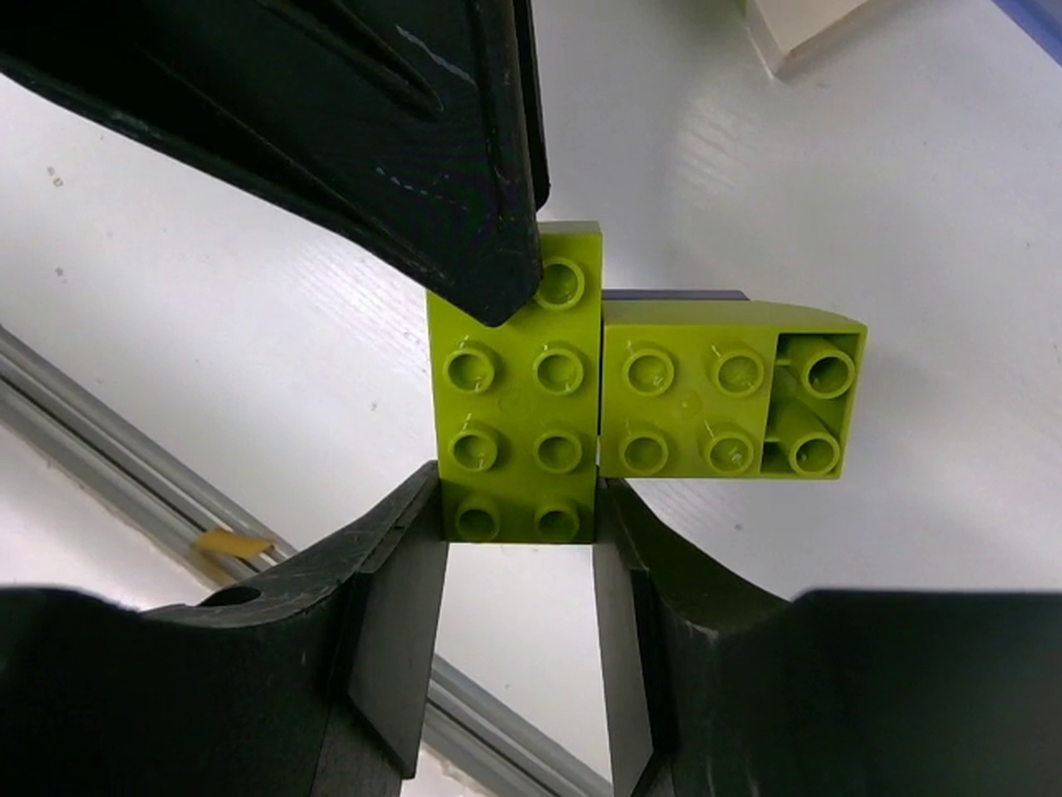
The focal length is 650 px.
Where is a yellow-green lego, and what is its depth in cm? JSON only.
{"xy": [515, 386], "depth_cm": 12.1}
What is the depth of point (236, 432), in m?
0.284
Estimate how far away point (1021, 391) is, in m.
0.201
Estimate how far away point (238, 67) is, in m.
0.080
